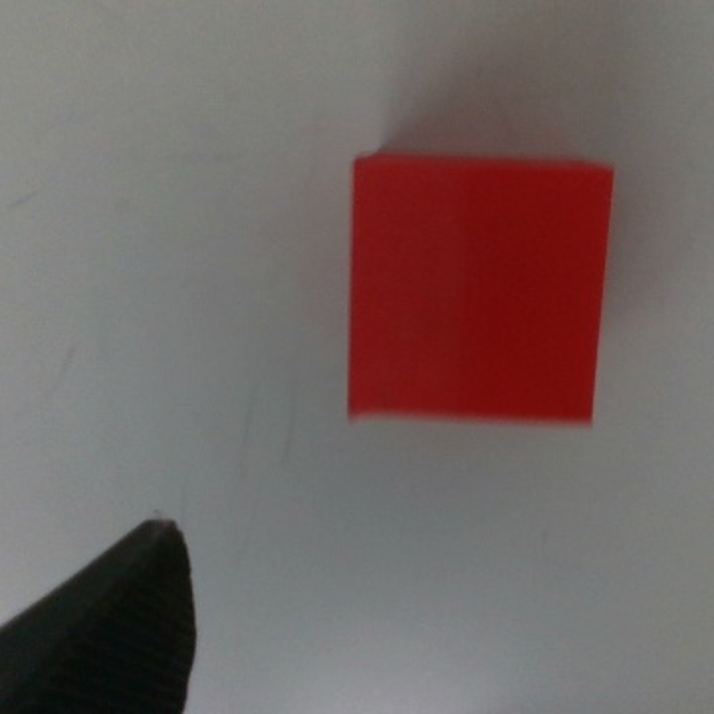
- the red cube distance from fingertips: 7.2 cm.
